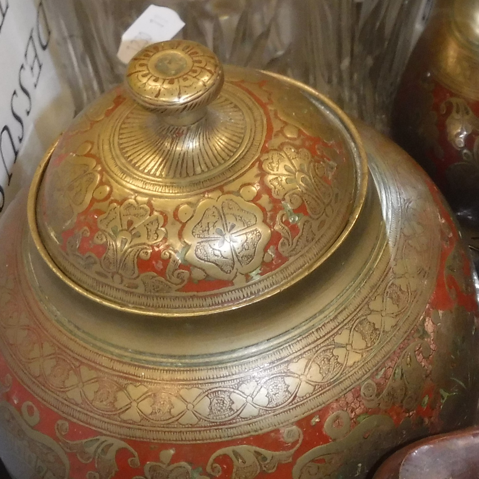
Verify: width of the brass domed lid > 0.2 m? (yes/no)
No.

How far into the scene is the enamelled brass vase, counting from the camera? A rough figure will do.
0.48 m.

What distance is the brass domed lid from the camera at? A rough figure will do.
0.47 m.

